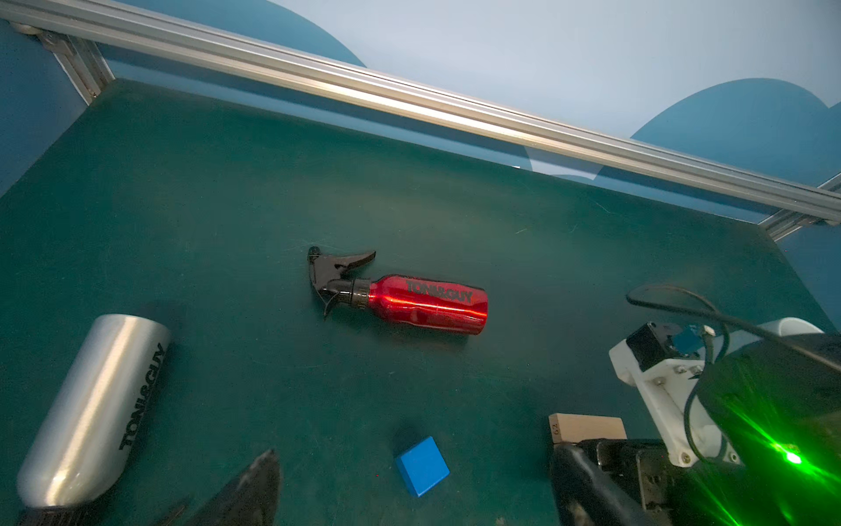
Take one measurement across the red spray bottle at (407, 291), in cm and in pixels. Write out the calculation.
True size ≈ 17.2 cm
Edge pixels: (310, 280), (487, 300)
Size in the image = sqrt((487 - 310)^2 + (300 - 280)^2) = 178 px
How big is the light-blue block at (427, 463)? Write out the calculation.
True size ≈ 3.3 cm
Edge pixels: (404, 479), (441, 455)
Size in the image = sqrt((441 - 404)^2 + (479 - 455)^2) = 44 px
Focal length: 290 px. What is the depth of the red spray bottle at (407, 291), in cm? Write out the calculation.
Distance = focal length * true size / size in the image = 290 * 17.2 / 178 = 28.0 cm
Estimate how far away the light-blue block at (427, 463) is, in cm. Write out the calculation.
Distance = focal length * true size / size in the image = 290 * 3.3 / 44 = 21.8 cm
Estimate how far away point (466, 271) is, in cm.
36.2
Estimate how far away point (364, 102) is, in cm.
36.5
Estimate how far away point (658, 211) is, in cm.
52.4
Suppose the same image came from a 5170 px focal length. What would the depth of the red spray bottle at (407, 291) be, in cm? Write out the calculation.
Distance = focal length * true size / size in the image = 5170 * 17.2 / 178 = 499.6 cm
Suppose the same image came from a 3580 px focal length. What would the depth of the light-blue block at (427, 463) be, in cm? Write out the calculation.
Distance = focal length * true size / size in the image = 3580 * 3.3 / 44 = 268.5 cm
